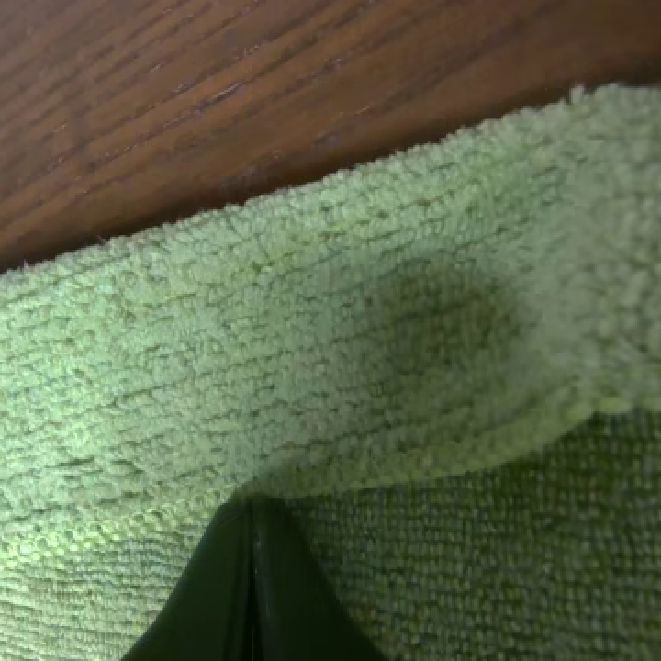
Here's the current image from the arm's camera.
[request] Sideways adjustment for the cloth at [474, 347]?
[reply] Roughly 0.030 m right for the cloth at [474, 347].
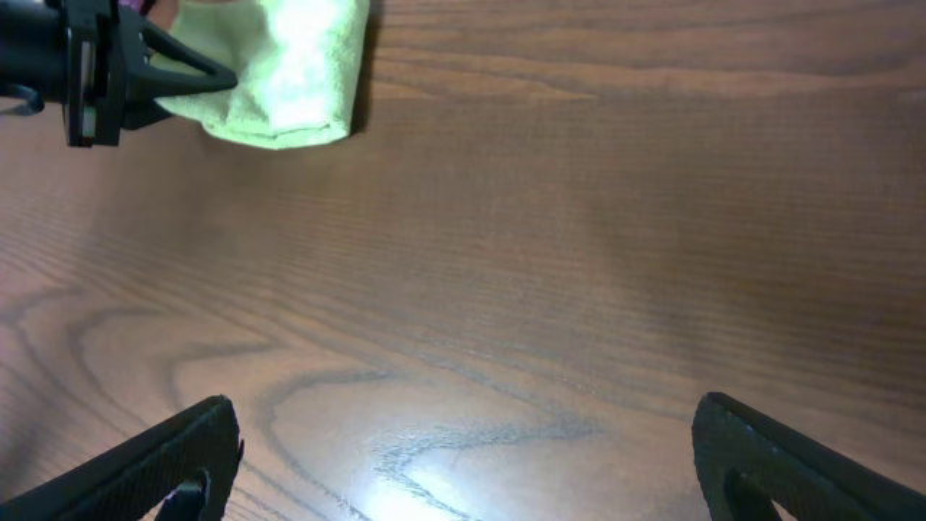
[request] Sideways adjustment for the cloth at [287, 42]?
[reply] Roughly 0.120 m left for the cloth at [287, 42].
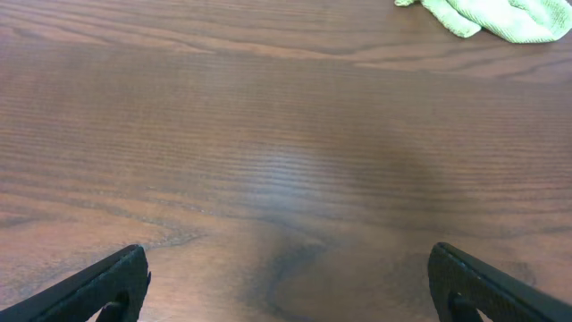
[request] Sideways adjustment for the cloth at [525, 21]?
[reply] Roughly 0.254 m right for the cloth at [525, 21].
